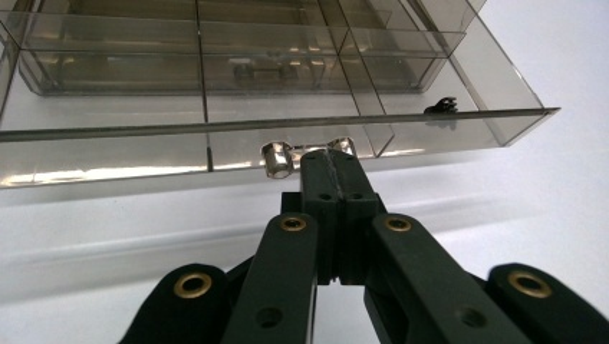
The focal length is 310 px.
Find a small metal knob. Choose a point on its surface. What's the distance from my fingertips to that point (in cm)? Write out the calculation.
Where the fingertips would meet: at (332, 189), depth ≈ 11.2 cm
Small metal knob: at (277, 158), depth ≈ 9.5 cm
Forward = object depth − fingertip depth = 9.5 − 11.2 = -1.7 cm
Right of the fingertips ≈ -1.8 cm
Down from the fingertips ≈ -1.1 cm
Total distance = √(forward² + right² + down²) = √((-1.7)² + (-1.8)² + (-1.1)²) = 2.7 cm
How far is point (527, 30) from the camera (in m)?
0.308
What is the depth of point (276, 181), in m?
0.157
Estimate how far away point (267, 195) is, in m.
0.152
